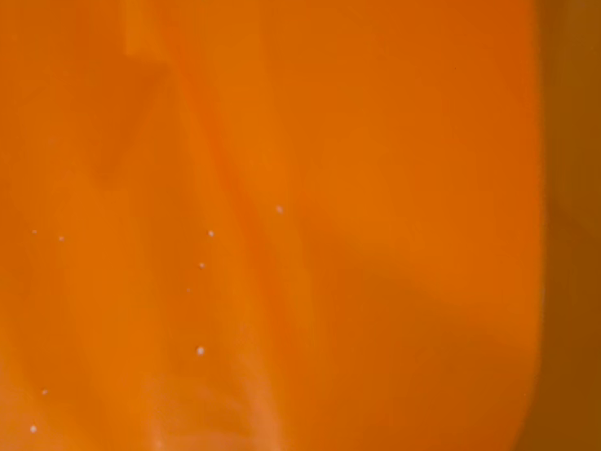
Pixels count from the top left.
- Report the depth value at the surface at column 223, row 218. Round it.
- The surface at column 223, row 218 sits about 9cm away.
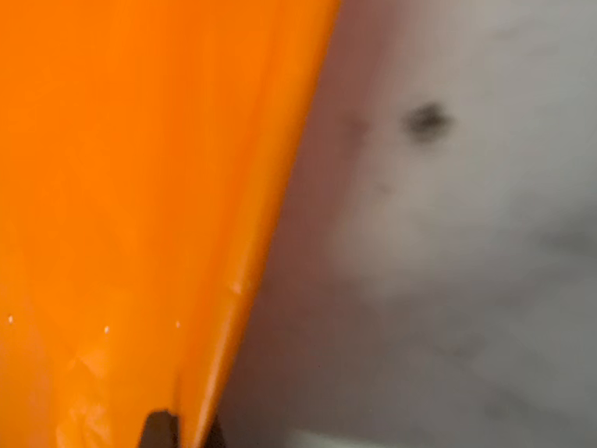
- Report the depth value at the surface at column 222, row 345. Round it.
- The surface at column 222, row 345 sits about 9cm away.
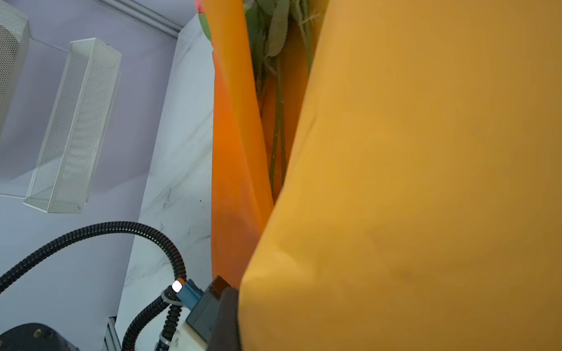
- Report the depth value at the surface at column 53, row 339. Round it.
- The surface at column 53, row 339 sits about 16cm away.
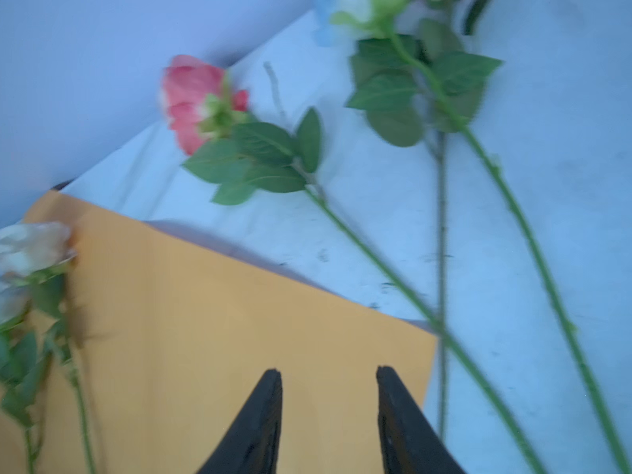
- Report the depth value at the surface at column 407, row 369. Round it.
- The surface at column 407, row 369 sits about 18cm away.
